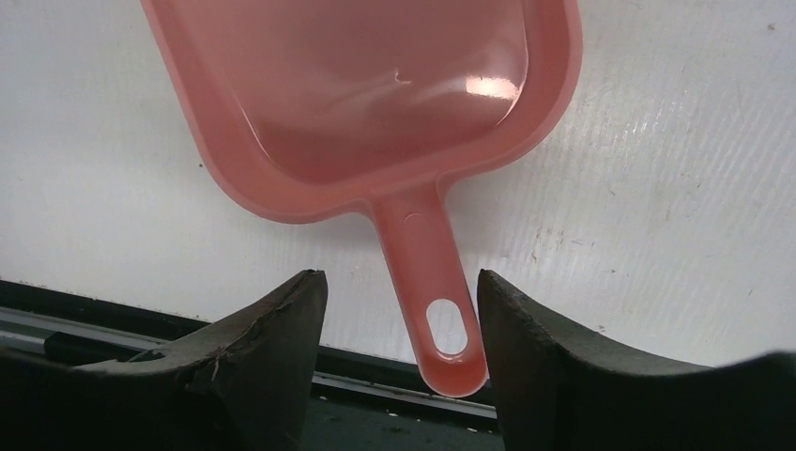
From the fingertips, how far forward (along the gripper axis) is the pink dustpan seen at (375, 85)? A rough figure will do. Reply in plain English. The along-axis distance from the fingertips to the pink dustpan seen at (375, 85) works out to 0.07 m.
